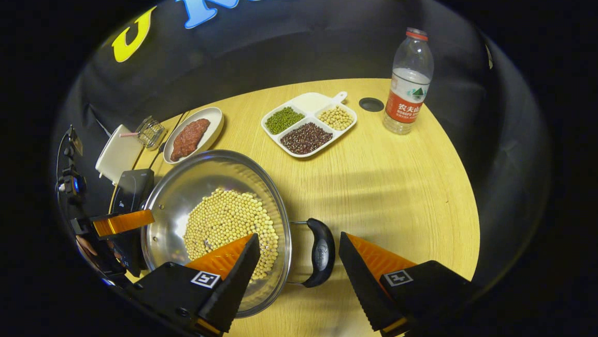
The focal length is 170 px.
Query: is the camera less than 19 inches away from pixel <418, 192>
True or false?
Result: True
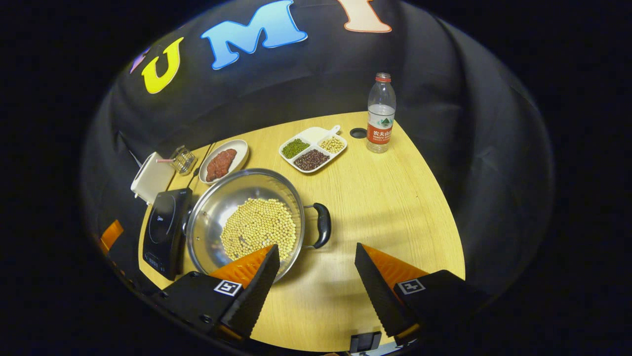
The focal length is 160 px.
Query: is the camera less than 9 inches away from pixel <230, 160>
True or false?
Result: False
